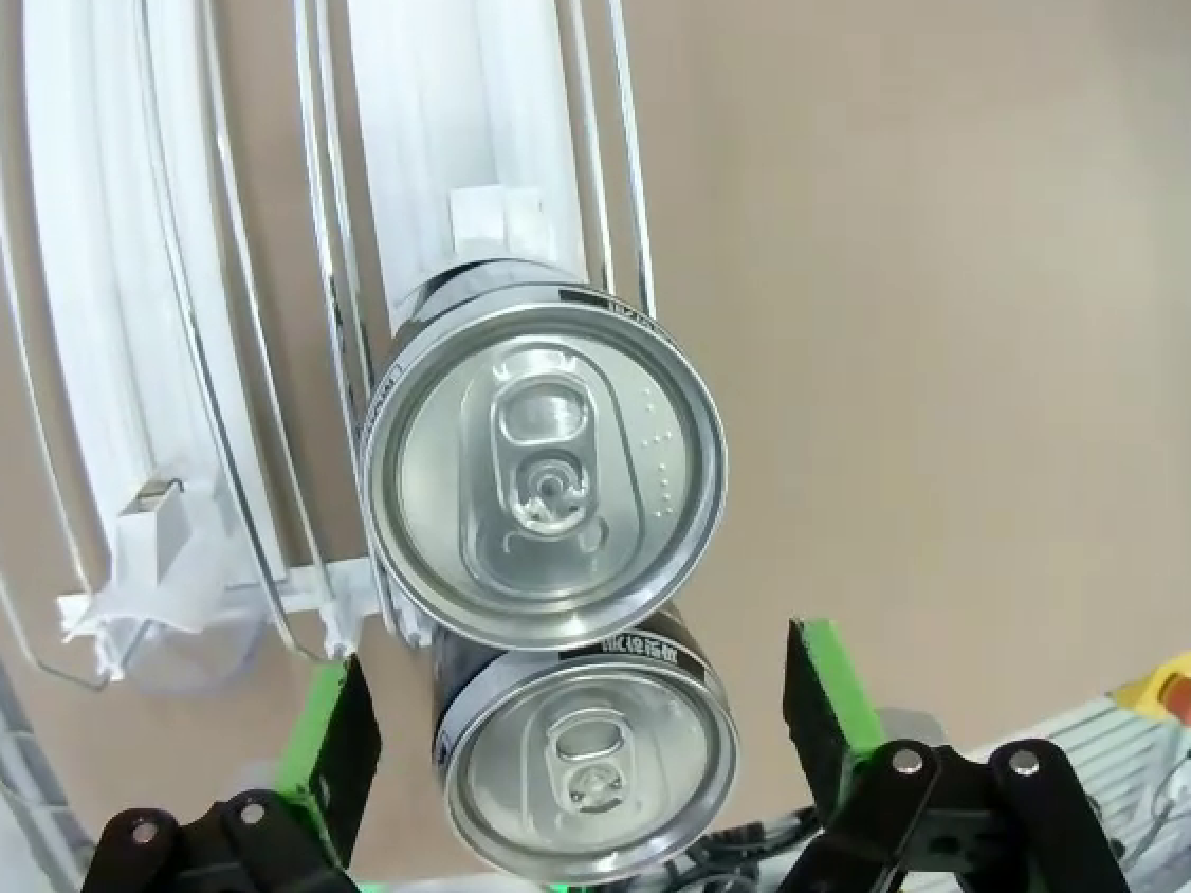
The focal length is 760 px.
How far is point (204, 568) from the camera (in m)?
0.230
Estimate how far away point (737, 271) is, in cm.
25.7
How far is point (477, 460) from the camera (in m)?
0.110
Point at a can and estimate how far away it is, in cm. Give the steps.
Position in the image: (544, 439)
Endpoints: (456, 632), (621, 302)
Apparent size = √((621 − 456)² + (632 − 302)²) = 369 px
True size ≈ 5.6 cm
Distance from the camera = focal length × true size / apparent size = 760 × 5.6 / 369 = 11.5 cm
